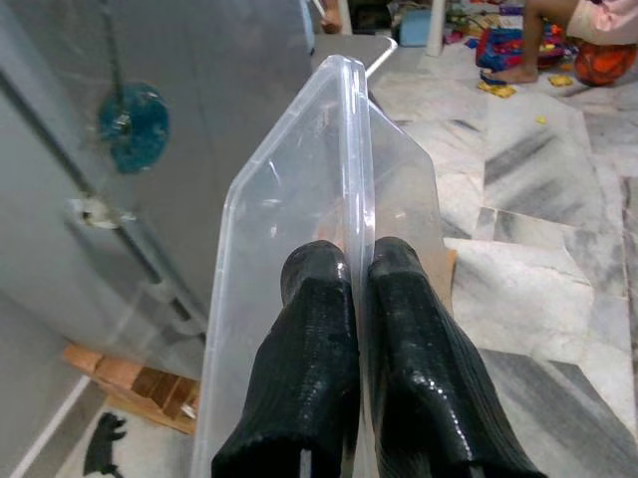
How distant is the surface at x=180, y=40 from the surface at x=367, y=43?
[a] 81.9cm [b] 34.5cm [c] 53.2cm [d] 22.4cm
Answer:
a
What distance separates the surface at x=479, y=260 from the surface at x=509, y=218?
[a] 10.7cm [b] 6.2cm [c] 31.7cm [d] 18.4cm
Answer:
d
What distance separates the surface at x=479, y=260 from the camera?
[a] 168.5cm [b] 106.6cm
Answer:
b
